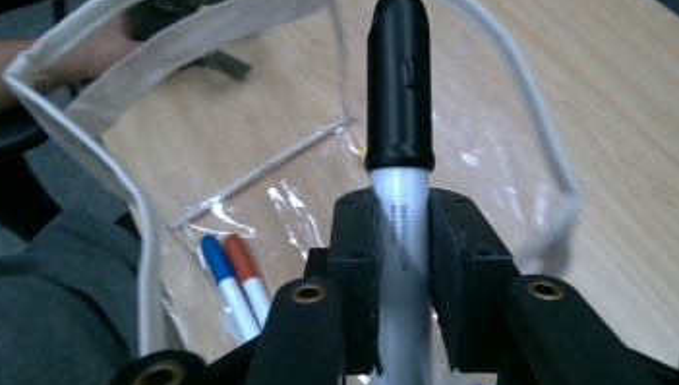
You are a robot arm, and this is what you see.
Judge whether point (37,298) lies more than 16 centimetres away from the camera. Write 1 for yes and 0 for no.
1
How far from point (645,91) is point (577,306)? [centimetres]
The distance is about 45.1 centimetres.
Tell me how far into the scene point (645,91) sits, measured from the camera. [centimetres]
Point (645,91) sits about 40.4 centimetres away.
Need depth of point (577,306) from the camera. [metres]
Roughly 0.064 metres from the viewpoint.
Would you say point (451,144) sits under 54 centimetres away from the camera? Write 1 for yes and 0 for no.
1
